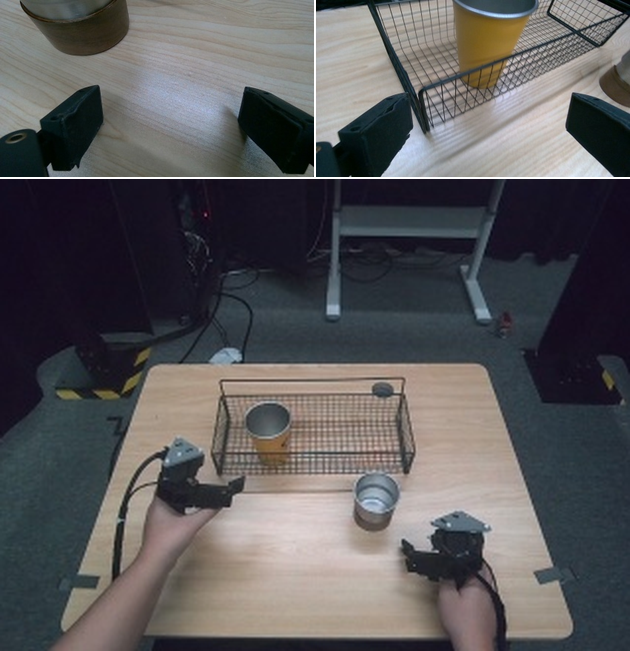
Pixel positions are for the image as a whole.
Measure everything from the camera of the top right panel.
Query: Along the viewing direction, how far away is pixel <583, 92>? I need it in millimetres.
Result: about 242 mm
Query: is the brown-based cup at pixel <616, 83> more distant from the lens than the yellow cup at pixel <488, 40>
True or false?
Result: true
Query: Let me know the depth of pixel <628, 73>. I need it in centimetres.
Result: about 21.4 cm
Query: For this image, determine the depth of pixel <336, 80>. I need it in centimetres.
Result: about 20.7 cm
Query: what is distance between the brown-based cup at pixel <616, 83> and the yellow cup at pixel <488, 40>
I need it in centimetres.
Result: about 21.2 cm
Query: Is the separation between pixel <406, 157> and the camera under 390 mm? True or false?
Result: true
